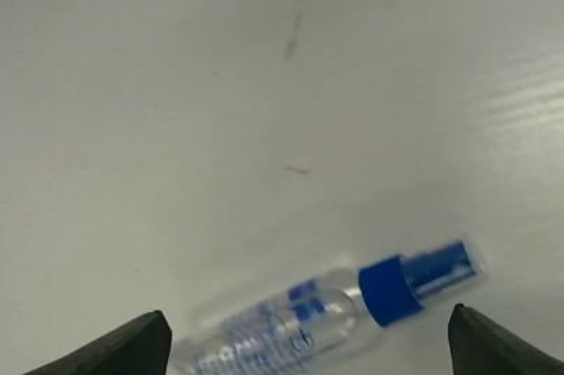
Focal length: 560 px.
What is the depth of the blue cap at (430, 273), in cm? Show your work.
Actual size ≈ 4.0 cm
Opposite edges: (364, 301), (470, 257)
Size in the image = √((470 − 364)² + (301 − 257)²) = 115 px
Distance from the camera = focal length × actual size ÷ size in the image = 560 × 4.0 ÷ 115 = 19.5 cm
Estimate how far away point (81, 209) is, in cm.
27.5
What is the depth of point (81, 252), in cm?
27.6
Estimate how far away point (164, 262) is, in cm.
25.7
